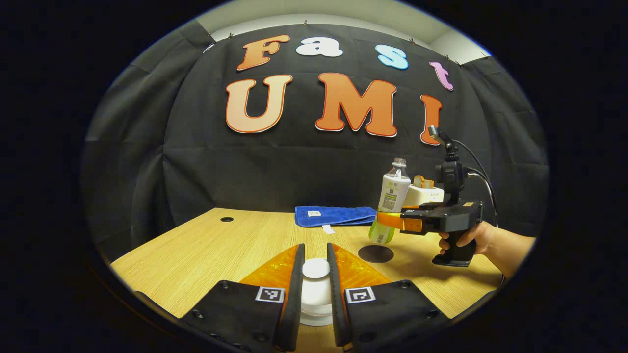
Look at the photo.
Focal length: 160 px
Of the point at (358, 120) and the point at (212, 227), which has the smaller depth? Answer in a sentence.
Measured from the camera, the closer of the point at (358, 120) and the point at (212, 227) is the point at (212, 227).
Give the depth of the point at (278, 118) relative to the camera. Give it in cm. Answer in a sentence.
The camera sees the point at (278, 118) at a depth of 60 centimeters.
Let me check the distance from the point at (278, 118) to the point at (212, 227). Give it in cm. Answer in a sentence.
Measured in 3D, the distance from the point at (278, 118) to the point at (212, 227) is 55 centimeters.
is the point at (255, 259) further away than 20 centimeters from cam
Yes
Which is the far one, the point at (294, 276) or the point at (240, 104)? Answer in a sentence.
Seen from the camera, of the point at (294, 276) and the point at (240, 104) the further one is the point at (240, 104).
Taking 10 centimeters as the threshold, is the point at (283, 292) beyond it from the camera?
No
